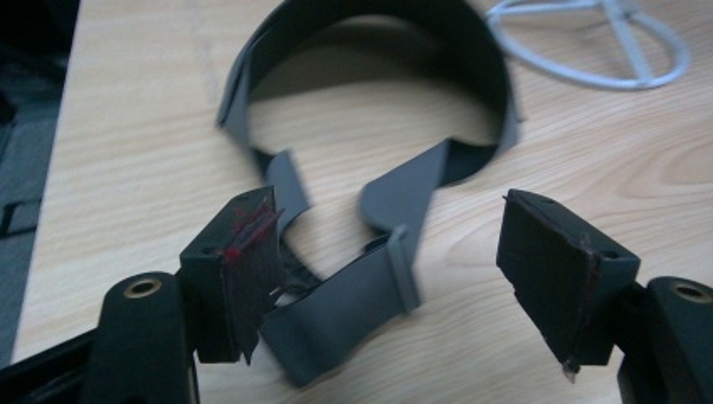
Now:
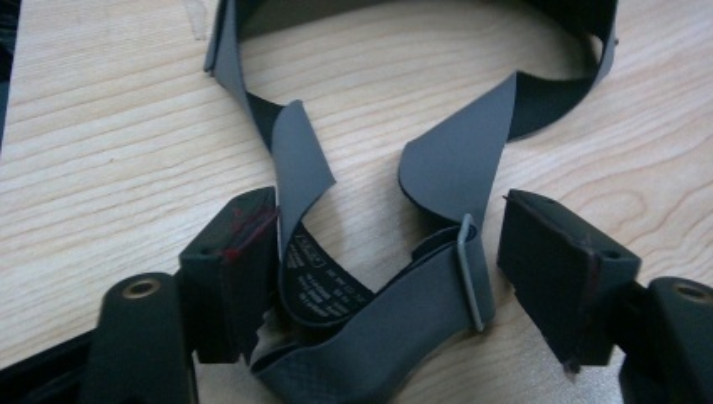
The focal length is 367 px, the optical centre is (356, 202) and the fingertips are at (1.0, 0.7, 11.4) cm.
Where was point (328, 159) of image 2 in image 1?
[309, 193]
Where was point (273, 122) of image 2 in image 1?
[268, 163]
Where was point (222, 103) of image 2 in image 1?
[228, 149]
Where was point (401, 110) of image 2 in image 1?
[365, 161]
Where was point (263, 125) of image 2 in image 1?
[261, 165]
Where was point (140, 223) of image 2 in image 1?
[158, 234]
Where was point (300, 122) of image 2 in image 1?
[290, 163]
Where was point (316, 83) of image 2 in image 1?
[303, 138]
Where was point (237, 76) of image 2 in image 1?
[244, 128]
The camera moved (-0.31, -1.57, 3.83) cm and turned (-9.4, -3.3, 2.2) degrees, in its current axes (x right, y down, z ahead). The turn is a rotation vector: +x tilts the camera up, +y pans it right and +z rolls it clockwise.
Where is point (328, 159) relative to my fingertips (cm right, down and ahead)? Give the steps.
In image 1: (309, 193)
Lens distortion: small
Without the rotation = (309, 193) rotated by (9.4, 3.3, -2.2) degrees = (328, 134)
Disparity in y = 134 - 159 = -25 px
Pixels from centre = 134 - 202 = -68 px
Depth = (focal length · move down - pixels from centre · move ahead) / disparity = (367 · (-1.57) - (-68) · 3.83) / (-25) = (-576.19 - (-260.44)) / (-25) = -315.75 / (-25) = 12.6 cm
Right of the camera = (x - centre x) · depth / focal length = (328 - 356) · 12.6 / 367 = -1.0 cm
Down from the camera = (y - centre y) · depth / focal length = (159 - 202) · 12.6 / 367 = -1.5 cm
From the fingertips = (right, down, depth) - fingertips = (-1.0, -1.5, 12.6) - (1.0, 0.7, 11.4) = (-2.0, -2.2, 1.2) cm
If I closed now, would that point be between the fingertips? no
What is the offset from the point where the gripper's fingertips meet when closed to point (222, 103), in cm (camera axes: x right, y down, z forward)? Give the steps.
In image 1: (228, 149)
Lens distortion: small
Without the rotation = (228, 149) rotated by (9.4, 3.3, -2.2) degrees = (244, 92)
Disparity in x = 244 - 222 = 22 px
Pixels from centre = 244 - 356 = -112 px
Depth = (focal length · move right - pixels from centre · move ahead) / disparity = (367 · (-0.31) - (-112) · 3.83) / 22 = (-113.77 - (-428.96)) / 22 = 315.19 / 22 = 14.3 cm
Right of the camera = (x - centre x) · depth / focal length = (222 - 356) · 14.3 / 367 = -5.2 cm
Down from the camera = (y - centre y) · depth / focal length = (103 - 202) · 14.3 / 367 = -3.9 cm
From the fingertips = (right, down, depth) - fingertips = (-5.2, -3.9, 14.3) - (1.0, 0.7, 11.4) = (-6.2, -4.6, 2.9) cm
If I closed now, would that point be between the fingertips? no
